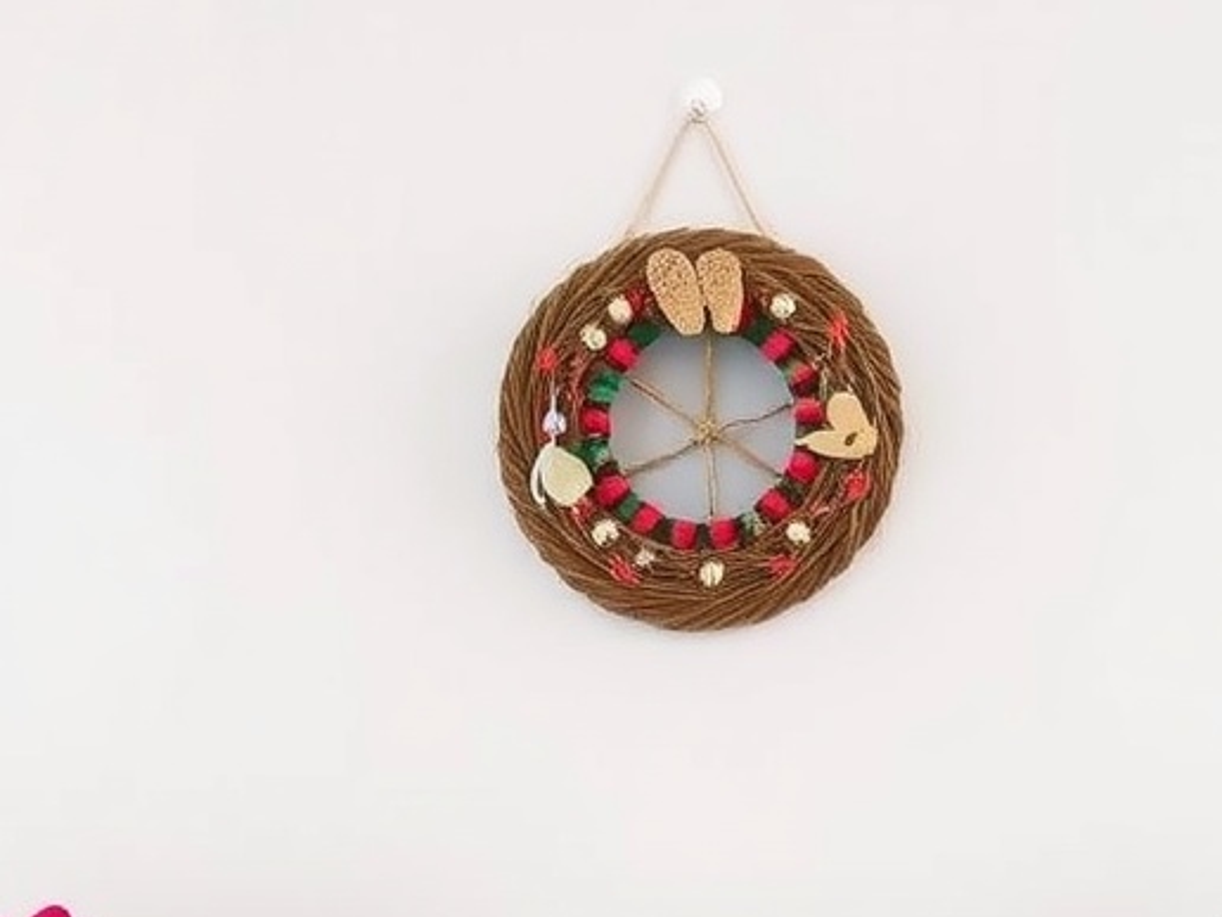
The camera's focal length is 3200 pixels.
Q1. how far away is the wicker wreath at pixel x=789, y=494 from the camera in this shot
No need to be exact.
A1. 209 centimetres

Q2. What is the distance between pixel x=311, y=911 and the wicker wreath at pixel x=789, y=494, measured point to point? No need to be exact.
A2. 41 centimetres

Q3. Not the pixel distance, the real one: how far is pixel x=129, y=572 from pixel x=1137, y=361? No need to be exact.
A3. 69 centimetres

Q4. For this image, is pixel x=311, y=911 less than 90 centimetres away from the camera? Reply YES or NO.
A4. NO

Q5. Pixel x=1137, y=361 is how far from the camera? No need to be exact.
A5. 215 centimetres

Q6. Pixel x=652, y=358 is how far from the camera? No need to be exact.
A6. 213 centimetres

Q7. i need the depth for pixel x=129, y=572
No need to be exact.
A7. 212 centimetres

